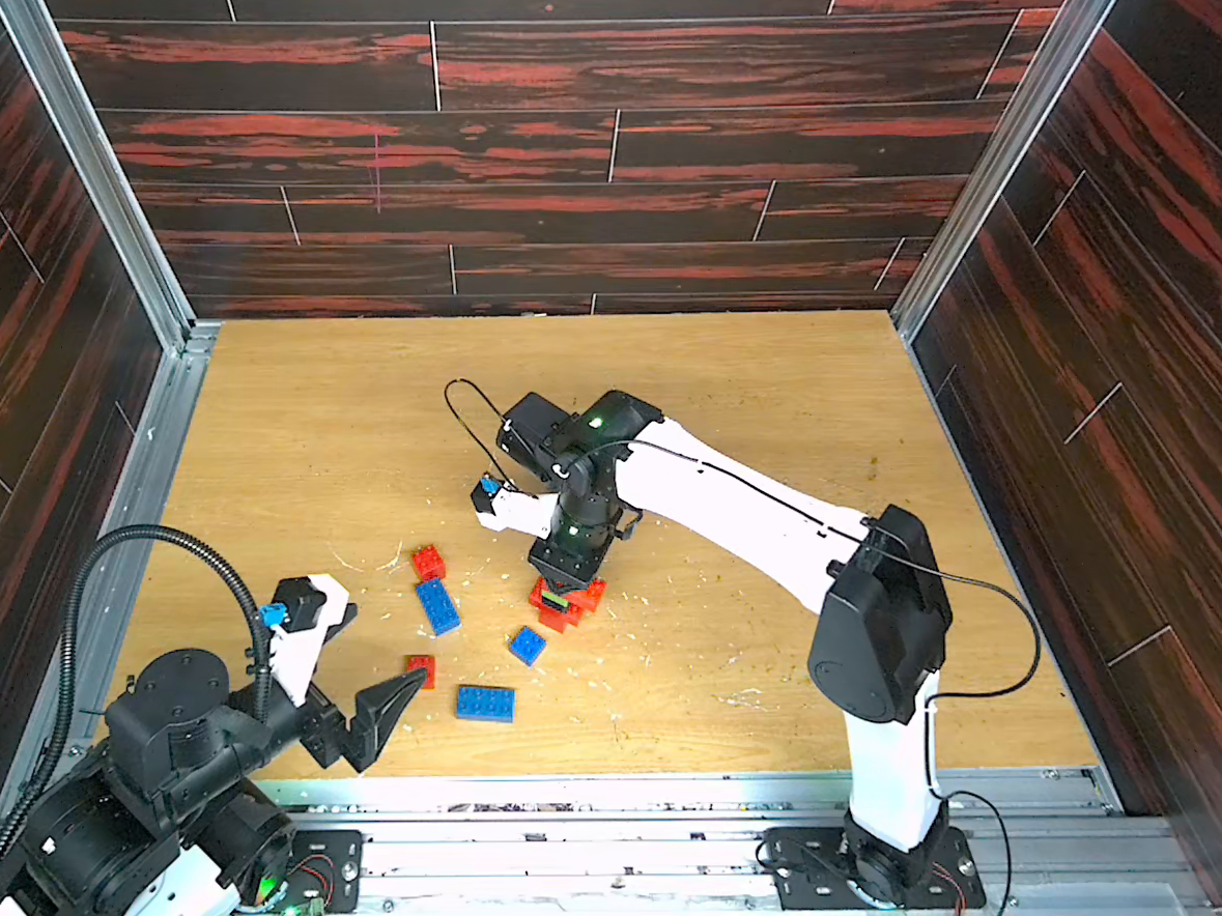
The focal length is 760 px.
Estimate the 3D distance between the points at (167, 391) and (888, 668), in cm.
107.7
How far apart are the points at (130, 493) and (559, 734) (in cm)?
68.5
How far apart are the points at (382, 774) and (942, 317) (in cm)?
103.1
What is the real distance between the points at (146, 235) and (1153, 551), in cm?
129.7
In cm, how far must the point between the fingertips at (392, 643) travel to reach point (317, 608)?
12.4
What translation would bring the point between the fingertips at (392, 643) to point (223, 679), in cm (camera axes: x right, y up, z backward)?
-8.8, 2.8, 16.1
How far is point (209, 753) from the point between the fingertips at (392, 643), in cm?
18.7
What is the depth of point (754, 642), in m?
0.902
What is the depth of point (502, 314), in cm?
123.9
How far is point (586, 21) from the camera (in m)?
0.864
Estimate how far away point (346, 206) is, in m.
1.064
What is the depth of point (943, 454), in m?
1.093
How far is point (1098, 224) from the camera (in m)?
0.849
